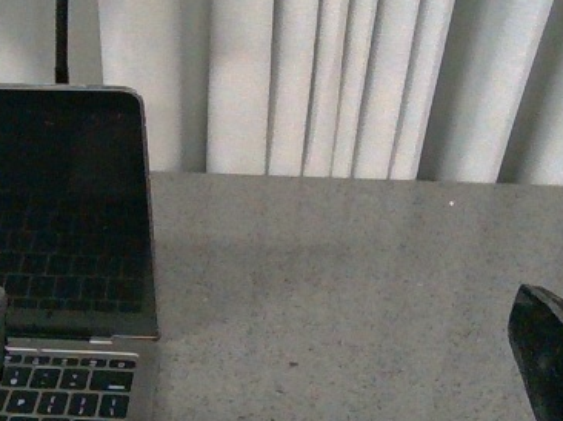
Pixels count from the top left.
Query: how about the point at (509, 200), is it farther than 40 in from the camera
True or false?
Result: false
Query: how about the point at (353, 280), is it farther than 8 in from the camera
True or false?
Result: true
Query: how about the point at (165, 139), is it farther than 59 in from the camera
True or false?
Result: false
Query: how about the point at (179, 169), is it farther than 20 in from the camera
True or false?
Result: true
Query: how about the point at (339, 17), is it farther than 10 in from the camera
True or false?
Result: true
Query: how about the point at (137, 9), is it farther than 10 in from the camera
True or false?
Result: true
